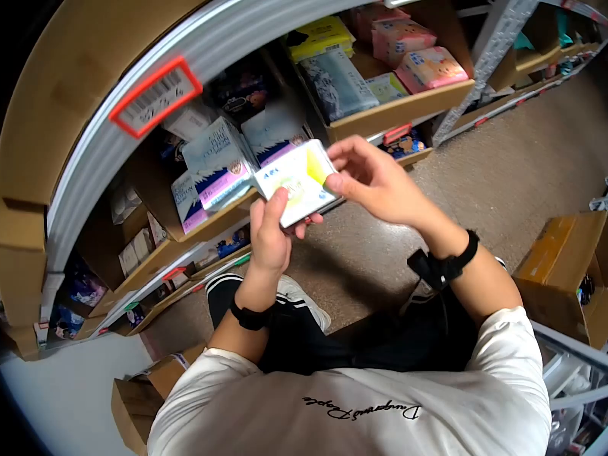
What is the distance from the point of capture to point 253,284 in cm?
30.7

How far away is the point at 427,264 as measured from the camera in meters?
0.30

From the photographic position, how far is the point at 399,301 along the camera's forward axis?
817 millimetres

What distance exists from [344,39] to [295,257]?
2.622 feet

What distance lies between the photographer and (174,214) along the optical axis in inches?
16.42

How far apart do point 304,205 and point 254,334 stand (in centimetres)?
22.4

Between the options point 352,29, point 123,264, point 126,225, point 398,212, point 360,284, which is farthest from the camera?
point 360,284

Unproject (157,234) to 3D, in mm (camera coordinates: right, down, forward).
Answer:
(-330, 16, 449)

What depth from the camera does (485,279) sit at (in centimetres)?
23.8

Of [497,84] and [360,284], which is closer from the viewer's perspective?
[497,84]

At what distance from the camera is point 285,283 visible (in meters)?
0.90

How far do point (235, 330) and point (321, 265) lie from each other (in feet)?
2.06

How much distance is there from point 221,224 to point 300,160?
286 mm

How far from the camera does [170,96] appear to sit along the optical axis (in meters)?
0.13

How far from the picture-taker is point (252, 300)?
319mm

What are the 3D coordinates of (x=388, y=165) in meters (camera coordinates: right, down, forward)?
(0.093, -0.070, 0.244)

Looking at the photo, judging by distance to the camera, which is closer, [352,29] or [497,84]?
[497,84]

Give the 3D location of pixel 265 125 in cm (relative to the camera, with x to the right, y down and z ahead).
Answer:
(-7.2, -18.0, 38.3)

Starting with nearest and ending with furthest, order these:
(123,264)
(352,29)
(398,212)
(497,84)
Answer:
(398,212) → (497,84) → (352,29) → (123,264)

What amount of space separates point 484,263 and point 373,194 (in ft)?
0.60

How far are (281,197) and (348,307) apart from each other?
750mm

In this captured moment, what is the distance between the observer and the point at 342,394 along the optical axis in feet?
0.80

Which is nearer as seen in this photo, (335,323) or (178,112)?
(178,112)
